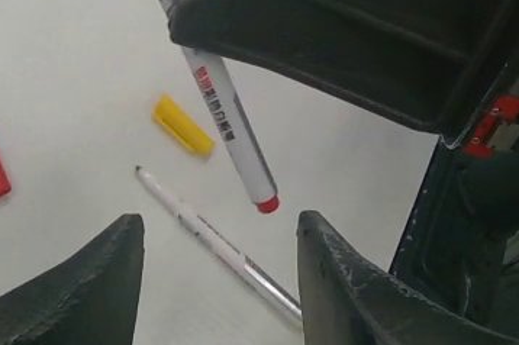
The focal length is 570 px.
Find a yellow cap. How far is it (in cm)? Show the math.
Position in the image: (171, 118)
Edge pixels: (158, 104), (207, 154)
Apparent size = √((207 − 158)² + (154 − 104)²) = 70 px
Physical size ≈ 3.9 cm
Distance = focal length × physical size ÷ apparent size = 570 × 3.9 ÷ 70 = 31.8 cm
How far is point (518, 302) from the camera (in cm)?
41.7
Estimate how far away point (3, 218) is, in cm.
24.9
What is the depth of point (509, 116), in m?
0.143
